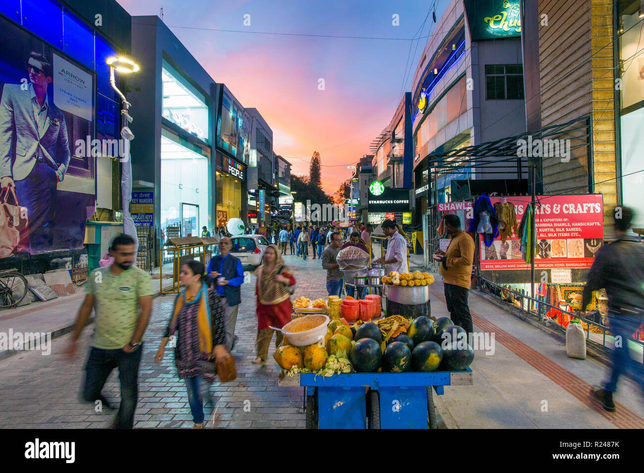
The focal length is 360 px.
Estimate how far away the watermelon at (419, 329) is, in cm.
340.6
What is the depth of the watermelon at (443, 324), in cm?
362.7
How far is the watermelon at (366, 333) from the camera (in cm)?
334.8
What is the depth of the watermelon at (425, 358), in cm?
297.5
